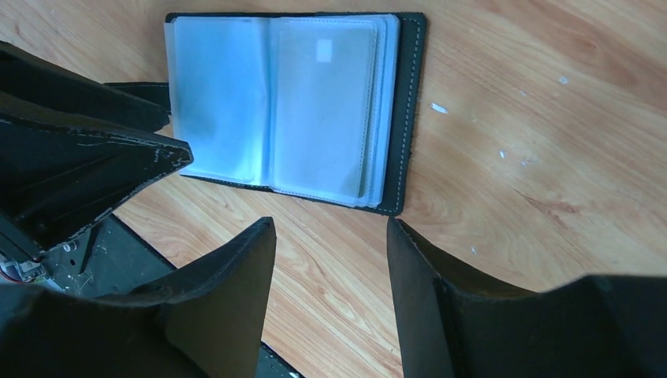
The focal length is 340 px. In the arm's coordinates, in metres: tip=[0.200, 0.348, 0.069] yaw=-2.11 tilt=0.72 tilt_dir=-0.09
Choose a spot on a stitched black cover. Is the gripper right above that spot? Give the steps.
Stitched black cover: at (151, 90)
Spot straight below the gripper: (347, 202)
Gap right in the picture ≈ -0.138 m
Gap up in the picture ≈ 0.063 m
Picture right, in the arm's axes = (cos(yaw), sin(yaw)) = (cos(-2.11), sin(-2.11)) = (-0.513, -0.858)
Picture up, in the arm's axes = (-sin(yaw), cos(yaw)) = (0.858, -0.513)
Move = gap right × picture right + gap up × picture up = -0.138 × (-0.513, -0.858) + 0.063 × (0.858, -0.513) = (0.125, 0.086) m
Target = tip + move = (0.200, 0.348) + (0.125, 0.086) = (0.325, 0.434) m
Length of the move = √(0.125² + 0.086²) = 0.152 m
Lined up (within 0.02 m)? 0.152 ≥ 0.02, so no
